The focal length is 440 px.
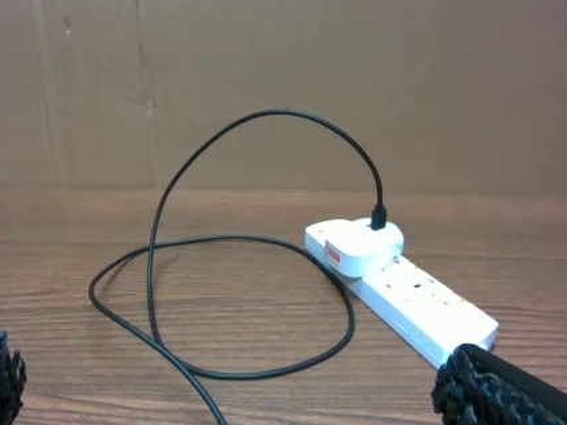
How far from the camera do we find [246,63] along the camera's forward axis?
566mm

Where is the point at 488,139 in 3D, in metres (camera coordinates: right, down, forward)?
(0.276, -0.099, 0.616)

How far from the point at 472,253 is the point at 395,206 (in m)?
0.127

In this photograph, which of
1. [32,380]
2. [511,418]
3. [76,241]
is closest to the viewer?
[511,418]

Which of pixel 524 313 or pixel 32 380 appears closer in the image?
pixel 32 380

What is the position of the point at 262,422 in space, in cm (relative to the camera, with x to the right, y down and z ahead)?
(-1.4, 14.0, 29.0)

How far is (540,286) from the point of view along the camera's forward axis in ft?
1.451

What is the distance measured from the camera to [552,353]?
361mm

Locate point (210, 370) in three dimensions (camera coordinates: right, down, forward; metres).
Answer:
(-0.056, 0.120, 0.327)

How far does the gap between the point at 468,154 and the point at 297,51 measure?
10.84 inches

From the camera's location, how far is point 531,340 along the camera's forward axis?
1.228 ft

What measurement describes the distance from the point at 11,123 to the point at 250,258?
0.421 metres

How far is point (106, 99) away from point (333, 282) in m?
0.400

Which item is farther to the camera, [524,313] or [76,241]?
[76,241]

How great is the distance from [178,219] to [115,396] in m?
0.274

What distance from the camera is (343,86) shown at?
58.1 cm

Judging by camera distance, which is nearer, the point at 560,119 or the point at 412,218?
the point at 412,218

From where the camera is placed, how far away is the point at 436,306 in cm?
36.5

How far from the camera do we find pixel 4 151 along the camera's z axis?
1.998ft

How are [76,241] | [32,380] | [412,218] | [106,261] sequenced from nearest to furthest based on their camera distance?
1. [32,380]
2. [106,261]
3. [76,241]
4. [412,218]

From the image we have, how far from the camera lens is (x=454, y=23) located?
55.1cm

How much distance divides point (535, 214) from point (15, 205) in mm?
693

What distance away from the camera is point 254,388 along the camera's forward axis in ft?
1.036
